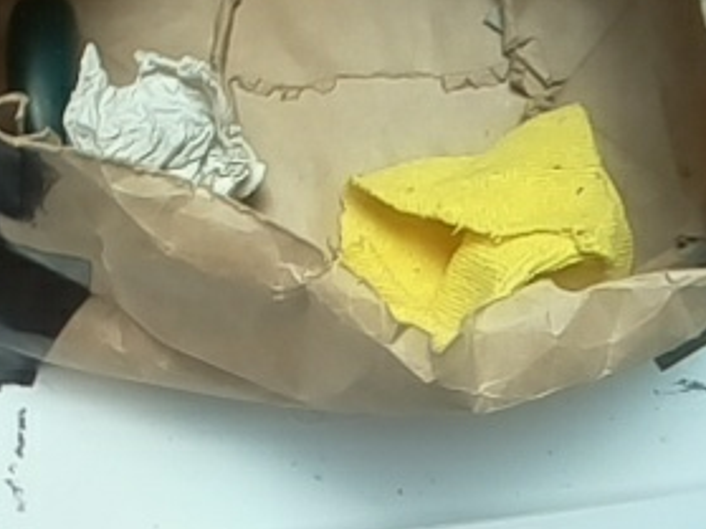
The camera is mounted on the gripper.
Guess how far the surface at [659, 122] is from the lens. ~0.309 m.
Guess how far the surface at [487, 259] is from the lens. ~0.265 m.
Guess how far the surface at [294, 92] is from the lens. ~0.316 m.
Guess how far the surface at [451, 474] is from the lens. ~0.304 m.
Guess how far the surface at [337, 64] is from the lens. ~0.319 m.
